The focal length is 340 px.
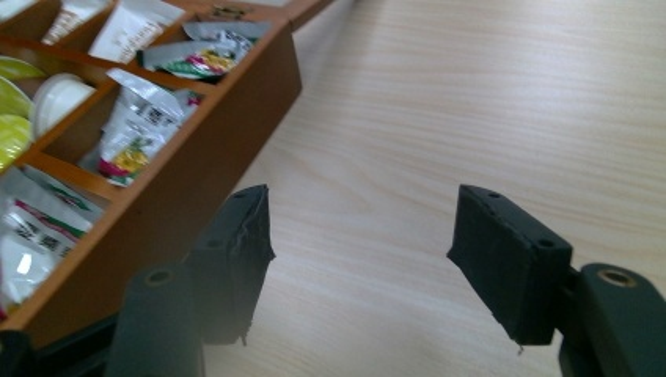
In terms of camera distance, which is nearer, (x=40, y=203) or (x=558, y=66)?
(x=40, y=203)

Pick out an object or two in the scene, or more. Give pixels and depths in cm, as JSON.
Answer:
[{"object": "wooden box", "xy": [197, 168], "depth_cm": 16.0}]

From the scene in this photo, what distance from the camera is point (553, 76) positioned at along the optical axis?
0.724 ft

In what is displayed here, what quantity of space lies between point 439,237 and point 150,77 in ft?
0.55

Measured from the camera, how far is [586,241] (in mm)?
159

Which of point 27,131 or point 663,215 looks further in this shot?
point 27,131

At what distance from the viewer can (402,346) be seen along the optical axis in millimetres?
141

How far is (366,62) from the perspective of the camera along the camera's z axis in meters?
0.25

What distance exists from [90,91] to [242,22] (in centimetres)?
9.4

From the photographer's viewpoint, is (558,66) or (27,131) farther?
(558,66)

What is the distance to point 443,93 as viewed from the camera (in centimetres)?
22.2

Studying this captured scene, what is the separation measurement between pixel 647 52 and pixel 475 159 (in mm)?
149

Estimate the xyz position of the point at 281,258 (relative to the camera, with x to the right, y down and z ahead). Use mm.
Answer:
(-25, 35, 168)

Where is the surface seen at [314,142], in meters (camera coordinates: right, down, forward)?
(-0.011, -0.028, 0.209)

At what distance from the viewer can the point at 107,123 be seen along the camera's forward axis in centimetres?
17.9

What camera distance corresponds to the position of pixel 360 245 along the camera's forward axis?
0.552ft

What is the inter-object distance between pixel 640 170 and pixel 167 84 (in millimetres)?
247

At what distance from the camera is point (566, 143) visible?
19.1 centimetres
